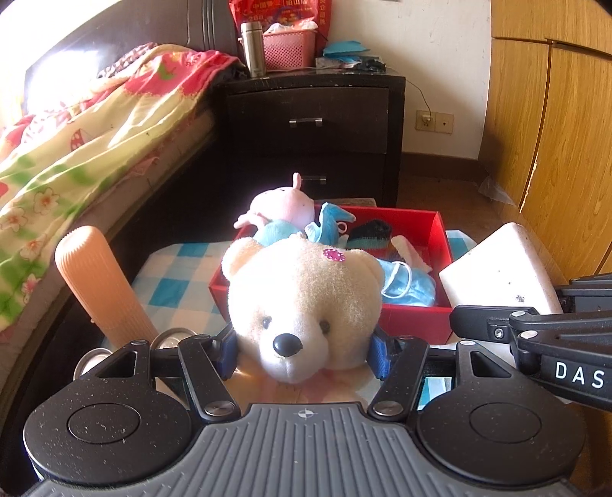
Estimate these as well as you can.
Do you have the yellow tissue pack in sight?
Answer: Nope
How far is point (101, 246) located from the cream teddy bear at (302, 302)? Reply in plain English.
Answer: A straight line from point (101, 246) to the cream teddy bear at (302, 302) would be 20.9cm long.
